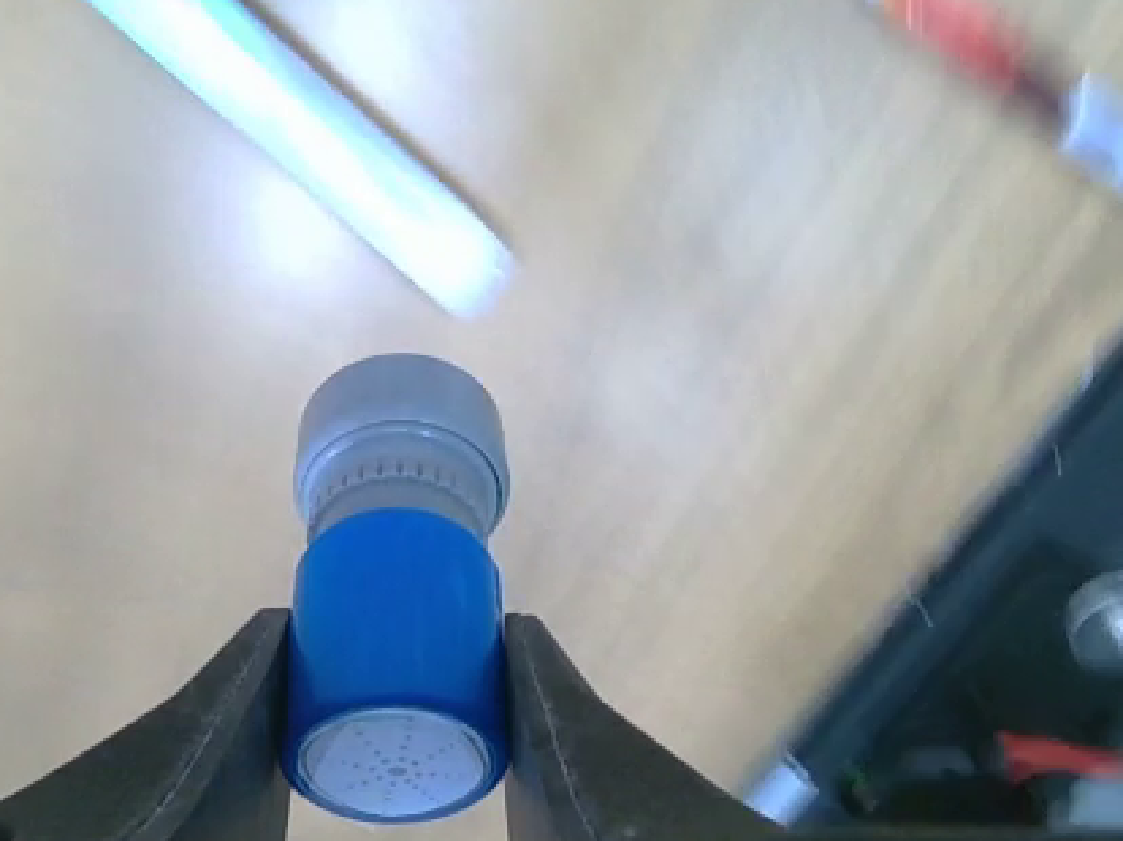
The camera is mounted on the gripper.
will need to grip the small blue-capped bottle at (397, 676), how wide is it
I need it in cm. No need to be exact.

3 centimeters

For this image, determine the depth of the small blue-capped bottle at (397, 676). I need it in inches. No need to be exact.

5 inches

